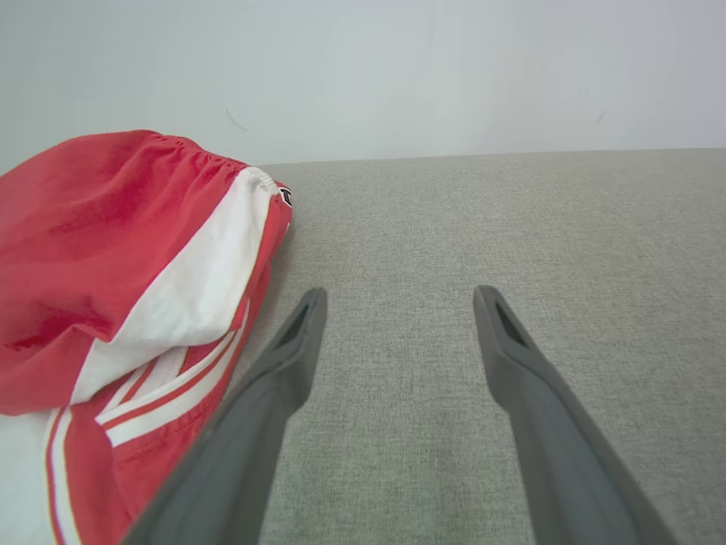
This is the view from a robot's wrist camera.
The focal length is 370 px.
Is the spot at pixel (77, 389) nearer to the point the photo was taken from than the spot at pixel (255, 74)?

yep

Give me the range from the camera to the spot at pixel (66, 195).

around 201 mm

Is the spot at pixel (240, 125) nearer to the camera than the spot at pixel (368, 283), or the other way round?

the spot at pixel (368, 283)

